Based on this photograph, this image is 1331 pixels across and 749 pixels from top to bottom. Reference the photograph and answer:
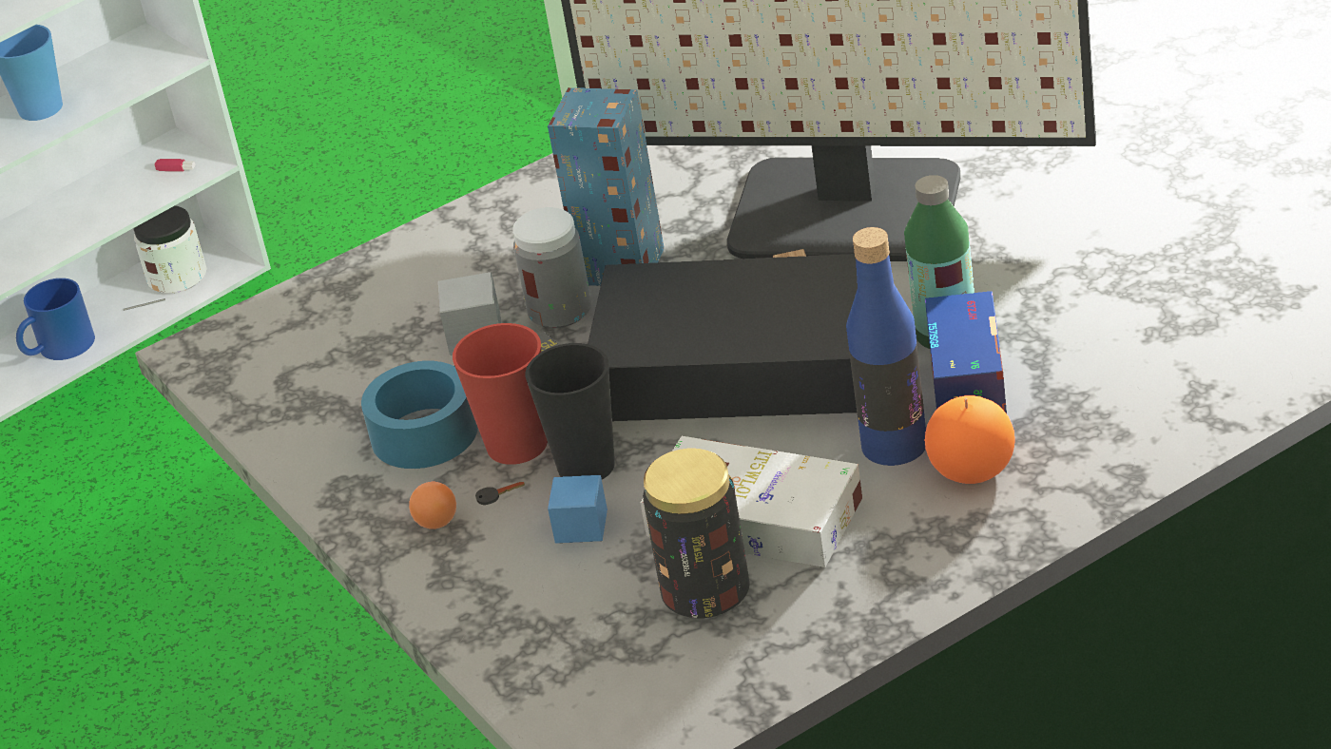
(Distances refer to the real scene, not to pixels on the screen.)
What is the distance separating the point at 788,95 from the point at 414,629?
2.255ft

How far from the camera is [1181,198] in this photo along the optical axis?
2.901 metres

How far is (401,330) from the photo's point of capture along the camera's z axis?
2.907 m

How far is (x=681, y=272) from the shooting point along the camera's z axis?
9.212ft

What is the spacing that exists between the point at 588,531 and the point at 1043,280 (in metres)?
0.538

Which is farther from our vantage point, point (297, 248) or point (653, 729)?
point (297, 248)

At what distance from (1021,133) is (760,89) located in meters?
0.260

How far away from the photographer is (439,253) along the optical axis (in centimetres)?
300.5

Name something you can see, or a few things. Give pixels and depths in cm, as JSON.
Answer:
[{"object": "cup", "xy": [574, 408], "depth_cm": 261.0}]

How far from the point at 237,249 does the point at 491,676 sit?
6.276 feet

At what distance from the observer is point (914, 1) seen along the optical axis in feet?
9.141

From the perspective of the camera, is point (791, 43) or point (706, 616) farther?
point (791, 43)

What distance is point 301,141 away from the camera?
451.7 centimetres

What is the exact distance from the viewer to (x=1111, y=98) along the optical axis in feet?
10.037

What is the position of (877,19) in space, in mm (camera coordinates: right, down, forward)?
(203, -340, 2807)

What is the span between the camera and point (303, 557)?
3724 mm

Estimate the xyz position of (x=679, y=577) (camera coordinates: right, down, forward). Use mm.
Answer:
(12, 172, 2480)

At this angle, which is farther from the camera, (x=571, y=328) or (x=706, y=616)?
(x=571, y=328)
